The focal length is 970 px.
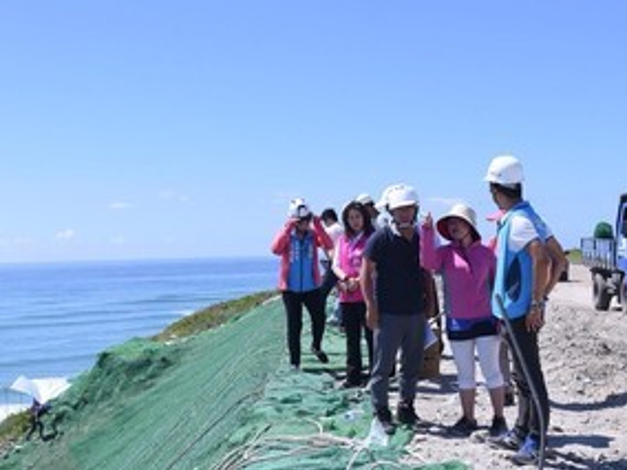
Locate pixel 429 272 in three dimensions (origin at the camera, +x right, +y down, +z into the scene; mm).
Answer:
(874, 290, 7381)

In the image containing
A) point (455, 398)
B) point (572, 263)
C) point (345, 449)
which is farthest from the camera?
point (572, 263)

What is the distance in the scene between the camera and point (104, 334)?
190 feet

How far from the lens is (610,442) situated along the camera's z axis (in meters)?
7.31

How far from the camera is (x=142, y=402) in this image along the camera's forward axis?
42.0 ft

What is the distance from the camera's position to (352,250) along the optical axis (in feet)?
28.8

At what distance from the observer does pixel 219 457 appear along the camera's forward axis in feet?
22.1

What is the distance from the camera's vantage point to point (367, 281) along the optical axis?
23.1 ft

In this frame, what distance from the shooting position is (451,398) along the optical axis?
9.06 metres

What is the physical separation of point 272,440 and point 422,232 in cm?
214

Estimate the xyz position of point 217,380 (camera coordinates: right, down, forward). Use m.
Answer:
(-1.10, 1.67, 10.91)

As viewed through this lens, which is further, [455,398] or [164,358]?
[164,358]

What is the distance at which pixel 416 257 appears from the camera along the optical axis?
7.08 meters

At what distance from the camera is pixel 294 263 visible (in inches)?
357

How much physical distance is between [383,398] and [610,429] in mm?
2077

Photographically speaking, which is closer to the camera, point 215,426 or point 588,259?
point 215,426

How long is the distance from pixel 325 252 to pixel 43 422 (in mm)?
5983

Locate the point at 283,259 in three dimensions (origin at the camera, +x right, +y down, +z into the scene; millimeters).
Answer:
(-288, 236, 9218)

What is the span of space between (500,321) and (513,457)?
93cm

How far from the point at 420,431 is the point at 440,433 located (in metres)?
0.16

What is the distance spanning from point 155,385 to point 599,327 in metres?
6.90

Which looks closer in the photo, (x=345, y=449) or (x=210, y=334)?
(x=345, y=449)

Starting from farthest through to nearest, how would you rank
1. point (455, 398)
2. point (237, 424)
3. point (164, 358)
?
point (164, 358), point (455, 398), point (237, 424)
